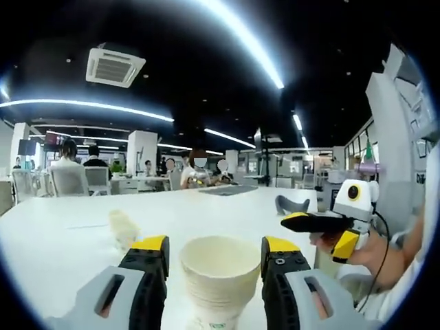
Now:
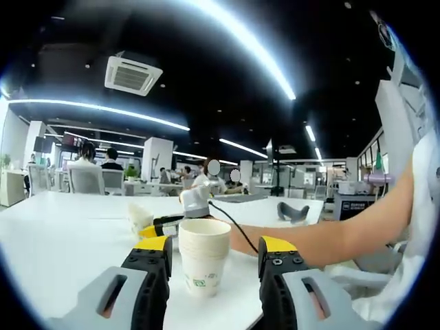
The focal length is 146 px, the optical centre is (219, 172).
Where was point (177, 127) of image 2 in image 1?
[160, 119]
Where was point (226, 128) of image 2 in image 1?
[211, 118]
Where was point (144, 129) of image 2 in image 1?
[127, 123]
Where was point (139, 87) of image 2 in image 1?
[121, 79]
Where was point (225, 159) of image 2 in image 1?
[210, 149]
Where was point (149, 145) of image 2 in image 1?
[133, 138]
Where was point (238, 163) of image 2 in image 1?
[223, 153]
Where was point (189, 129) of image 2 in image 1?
[173, 120]
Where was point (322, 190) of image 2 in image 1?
[311, 178]
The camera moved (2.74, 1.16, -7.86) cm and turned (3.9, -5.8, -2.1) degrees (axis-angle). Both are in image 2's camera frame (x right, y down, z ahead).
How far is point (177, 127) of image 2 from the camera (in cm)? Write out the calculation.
In image 1: (160, 119)
Lens distortion: too large to triangulate
Estimated depth ≈ 423.6 cm
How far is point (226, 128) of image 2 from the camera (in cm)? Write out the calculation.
In image 1: (211, 118)
Lens distortion: small
Without the rotation = (211, 118) rotated by (-3.9, 5.8, 2.1) degrees = (228, 129)
Shift in x = 228 − 226 = 2 px, too small to triangulate
Estimated depth ≈ 425.9 cm
